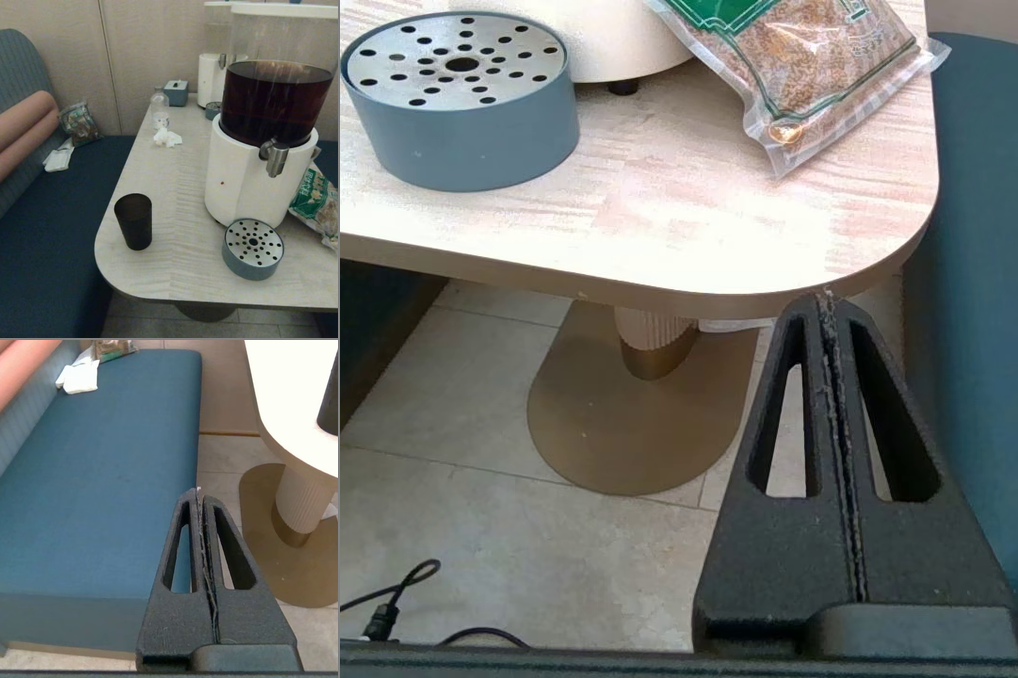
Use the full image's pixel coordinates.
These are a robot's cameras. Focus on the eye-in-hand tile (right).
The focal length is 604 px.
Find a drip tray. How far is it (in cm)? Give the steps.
Position in the image: (460, 94)
Opposite edges: (358, 116), (573, 85)
Size in the image = sqrt((573 - 358)^2 + (116 - 85)^2) = 217 px
Physical size ≈ 11.3 cm
Distance from the camera = focal length * physical size / size in the image = 604 * 11.3 / 217 = 31.5 cm
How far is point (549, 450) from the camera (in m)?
0.975
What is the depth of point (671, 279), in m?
0.307
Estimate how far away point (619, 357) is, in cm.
108.6
